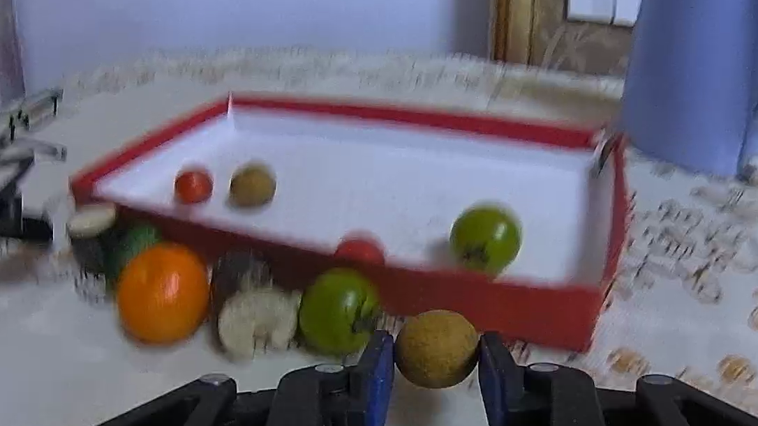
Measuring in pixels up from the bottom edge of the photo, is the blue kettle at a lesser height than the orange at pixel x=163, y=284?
No
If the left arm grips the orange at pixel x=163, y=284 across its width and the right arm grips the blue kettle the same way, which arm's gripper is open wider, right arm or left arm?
Right arm
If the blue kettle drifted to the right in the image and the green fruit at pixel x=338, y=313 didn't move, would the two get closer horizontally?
No
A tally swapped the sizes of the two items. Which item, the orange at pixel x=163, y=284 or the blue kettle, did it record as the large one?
The orange
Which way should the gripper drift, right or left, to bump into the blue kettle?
Right
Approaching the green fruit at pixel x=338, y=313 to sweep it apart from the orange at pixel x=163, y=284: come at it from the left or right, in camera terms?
Left
